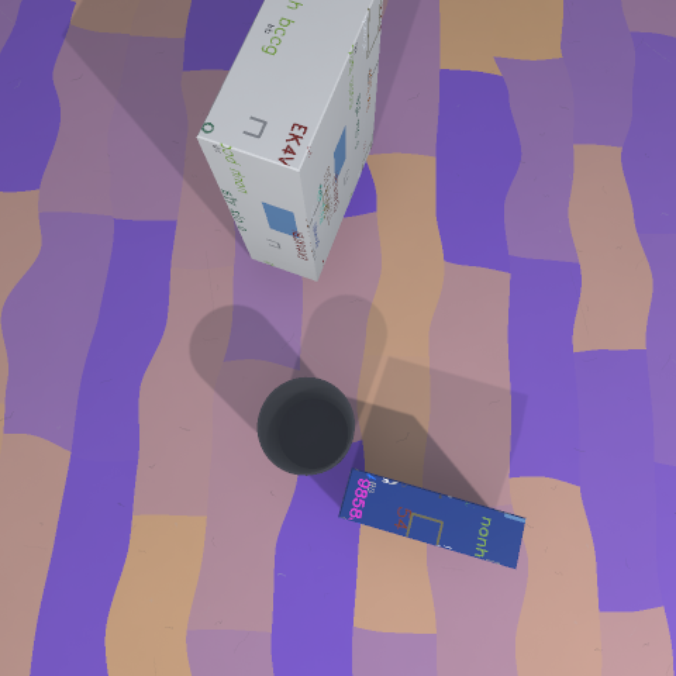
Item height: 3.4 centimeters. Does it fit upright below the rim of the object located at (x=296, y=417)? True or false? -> true
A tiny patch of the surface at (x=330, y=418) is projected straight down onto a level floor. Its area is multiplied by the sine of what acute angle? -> 90 degrees
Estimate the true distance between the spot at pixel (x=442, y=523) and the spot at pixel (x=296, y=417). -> 13.2 centimeters
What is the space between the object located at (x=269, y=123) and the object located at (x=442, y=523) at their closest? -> 13.9 centimeters
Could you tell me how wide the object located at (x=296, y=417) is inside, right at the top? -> 5.4 centimeters
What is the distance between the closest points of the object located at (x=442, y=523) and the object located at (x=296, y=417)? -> 0.7 centimeters
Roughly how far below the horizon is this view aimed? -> 76 degrees
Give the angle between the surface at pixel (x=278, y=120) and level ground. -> 0 degrees
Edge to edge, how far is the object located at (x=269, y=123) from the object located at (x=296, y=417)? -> 8.5 centimeters
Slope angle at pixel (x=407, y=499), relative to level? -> 0 degrees
